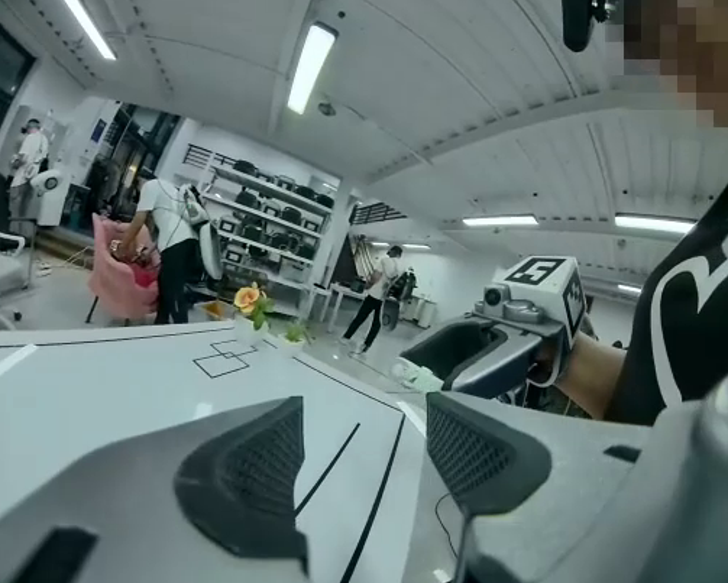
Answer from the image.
How far back from the lens is the tape measure at pixel 416,376? Reply in plain English.
Somewhere near 0.15m.
How far back from the lens is the spot at pixel 229,214? Reply in plain English.
Somewhere near 3.03m.
How far back from the lens is the spot at pixel 472,162? Reply in plain English.
Somewhere near 2.48m.
How far back from the lens is the spot at pixel 381,183? Reply in plain English.
Somewhere near 3.68m.
How far back from the lens is the spot at pixel 301,141? Reply in plain English.
Somewhere near 3.26m.
How far back from the lens is the spot at pixel 427,219? Reply in plain English.
Somewhere near 4.75m.
How far does the tape measure at pixel 416,376 sit from the spot at pixel 381,183? Reply in plain English.
Best guess: 4.07m.
